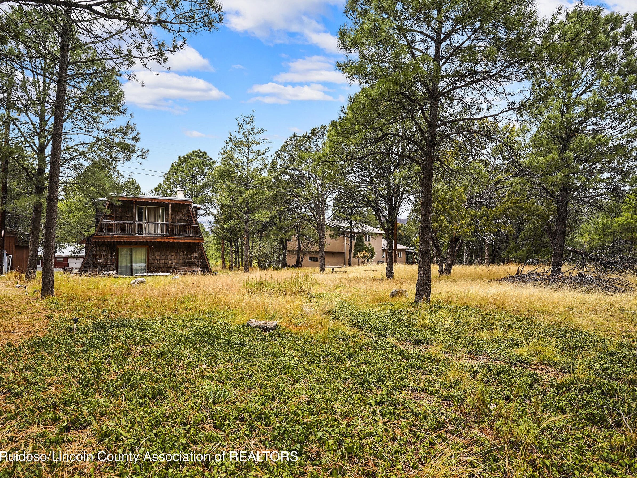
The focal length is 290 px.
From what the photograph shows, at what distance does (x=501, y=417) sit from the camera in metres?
3.25

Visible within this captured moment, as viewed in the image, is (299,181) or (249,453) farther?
(299,181)

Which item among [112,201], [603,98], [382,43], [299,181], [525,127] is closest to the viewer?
[382,43]

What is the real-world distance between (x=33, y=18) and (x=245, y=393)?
822 centimetres

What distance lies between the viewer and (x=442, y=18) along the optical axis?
792 centimetres

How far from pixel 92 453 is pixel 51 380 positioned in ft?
6.03

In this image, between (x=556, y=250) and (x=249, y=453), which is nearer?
(x=249, y=453)

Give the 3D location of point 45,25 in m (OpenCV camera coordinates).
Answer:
(-7.24, -5.65, 7.62)

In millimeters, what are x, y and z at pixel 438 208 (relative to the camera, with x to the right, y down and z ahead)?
(6577, -1701, 16290)

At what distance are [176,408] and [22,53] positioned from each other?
7.95 meters

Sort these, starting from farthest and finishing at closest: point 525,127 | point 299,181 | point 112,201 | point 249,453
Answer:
point 299,181 > point 112,201 > point 525,127 > point 249,453

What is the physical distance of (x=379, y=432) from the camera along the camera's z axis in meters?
2.87

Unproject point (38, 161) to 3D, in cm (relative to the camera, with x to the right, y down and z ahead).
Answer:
(-1307, -360, 1344)

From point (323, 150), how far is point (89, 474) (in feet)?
31.7

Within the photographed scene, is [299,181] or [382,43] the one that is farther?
[299,181]

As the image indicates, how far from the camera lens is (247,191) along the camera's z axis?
23.8 meters

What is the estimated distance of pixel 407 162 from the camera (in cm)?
1602

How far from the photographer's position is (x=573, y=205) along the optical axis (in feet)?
47.8

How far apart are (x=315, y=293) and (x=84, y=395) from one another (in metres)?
8.56

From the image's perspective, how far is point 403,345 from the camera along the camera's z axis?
573 cm

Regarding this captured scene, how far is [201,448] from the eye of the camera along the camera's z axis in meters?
2.64

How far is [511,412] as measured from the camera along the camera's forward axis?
3263mm

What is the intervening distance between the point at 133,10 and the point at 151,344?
6.20 meters
